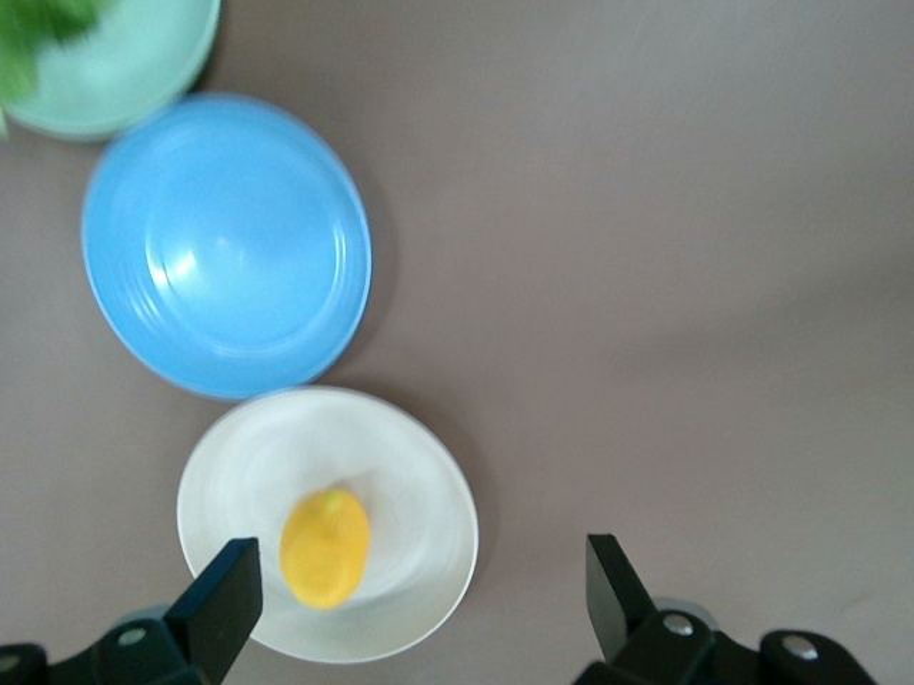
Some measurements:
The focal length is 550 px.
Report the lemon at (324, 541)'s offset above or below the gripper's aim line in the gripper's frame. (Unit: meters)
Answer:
down: 0.102 m
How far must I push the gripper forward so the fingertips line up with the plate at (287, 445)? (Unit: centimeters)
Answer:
24.1 cm
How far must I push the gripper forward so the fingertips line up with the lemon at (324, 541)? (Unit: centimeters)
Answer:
20.8 cm
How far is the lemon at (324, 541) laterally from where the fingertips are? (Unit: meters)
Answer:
left: 0.081 m
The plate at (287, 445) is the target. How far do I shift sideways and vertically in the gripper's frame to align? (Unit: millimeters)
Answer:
left: 114 mm; down: 43 mm
